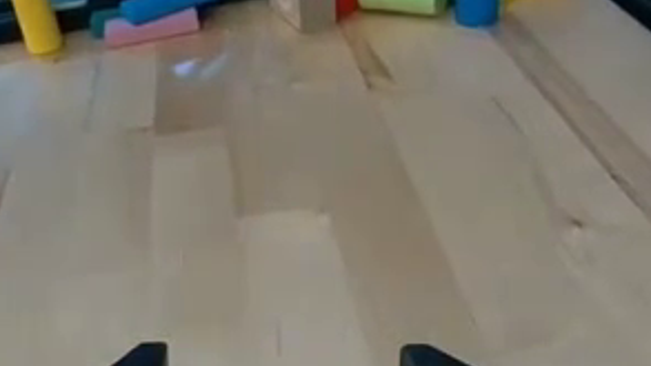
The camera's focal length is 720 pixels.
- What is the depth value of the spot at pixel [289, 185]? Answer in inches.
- 15.5in.
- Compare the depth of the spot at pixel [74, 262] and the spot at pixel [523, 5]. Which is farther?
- The spot at pixel [523, 5].
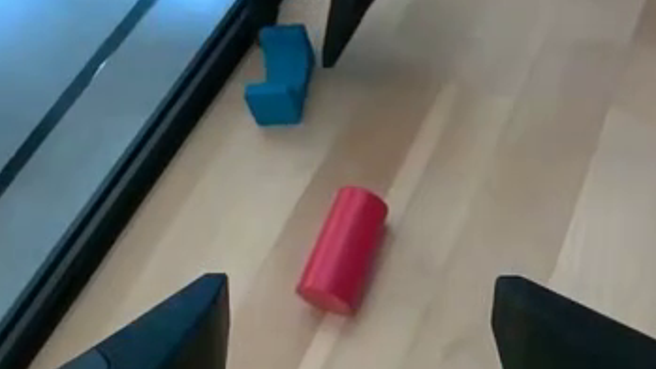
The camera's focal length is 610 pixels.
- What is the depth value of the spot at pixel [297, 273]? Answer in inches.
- 12.7in.
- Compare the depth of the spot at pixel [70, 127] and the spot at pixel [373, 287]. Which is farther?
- The spot at pixel [70, 127].
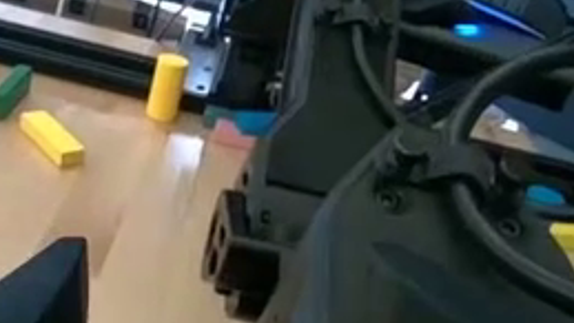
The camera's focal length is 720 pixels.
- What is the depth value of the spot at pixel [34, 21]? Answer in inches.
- 30.6in.
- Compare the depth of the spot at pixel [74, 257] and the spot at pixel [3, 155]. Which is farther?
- The spot at pixel [3, 155].
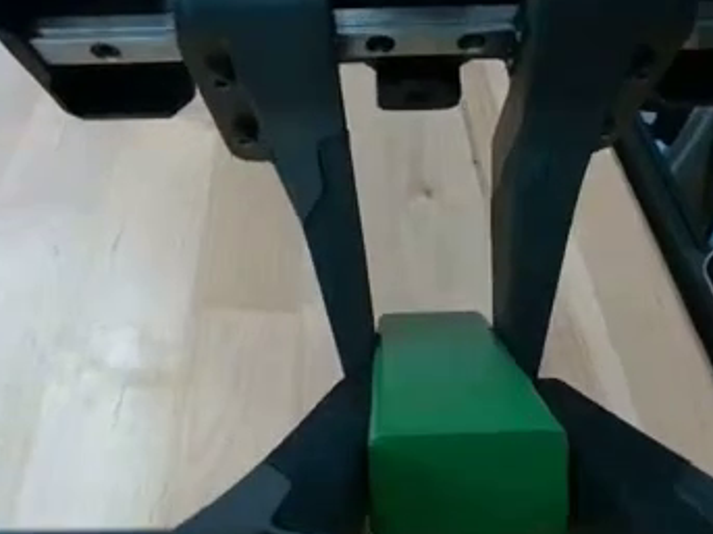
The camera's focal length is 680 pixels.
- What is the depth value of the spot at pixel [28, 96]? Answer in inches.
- 14.1in.
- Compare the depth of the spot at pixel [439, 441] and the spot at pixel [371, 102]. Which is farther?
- The spot at pixel [371, 102].
